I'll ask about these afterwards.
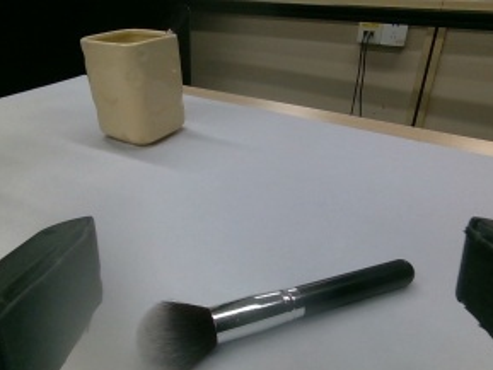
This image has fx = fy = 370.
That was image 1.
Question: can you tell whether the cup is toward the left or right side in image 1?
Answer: left

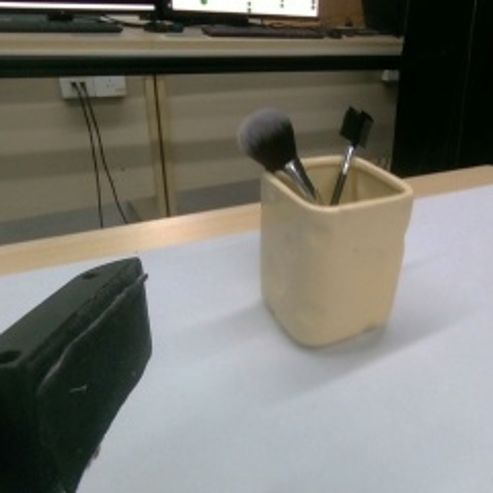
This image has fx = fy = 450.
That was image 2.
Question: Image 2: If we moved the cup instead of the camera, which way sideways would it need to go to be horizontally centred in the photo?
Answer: left

